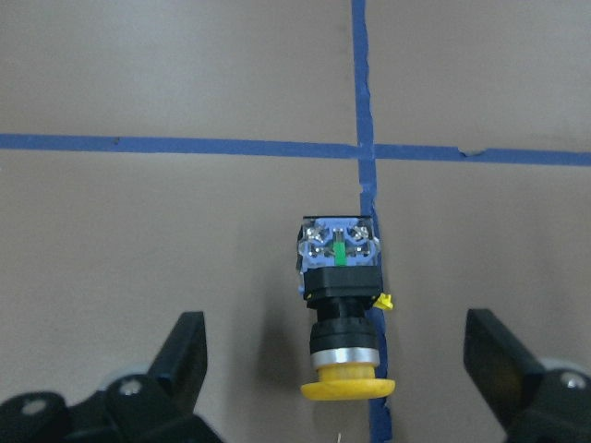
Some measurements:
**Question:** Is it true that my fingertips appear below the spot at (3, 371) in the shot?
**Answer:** no

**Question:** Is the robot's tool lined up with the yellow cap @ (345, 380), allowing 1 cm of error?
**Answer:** no

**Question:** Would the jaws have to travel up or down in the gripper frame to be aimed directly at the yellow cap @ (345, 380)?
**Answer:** down

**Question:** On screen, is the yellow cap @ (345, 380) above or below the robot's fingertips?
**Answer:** below

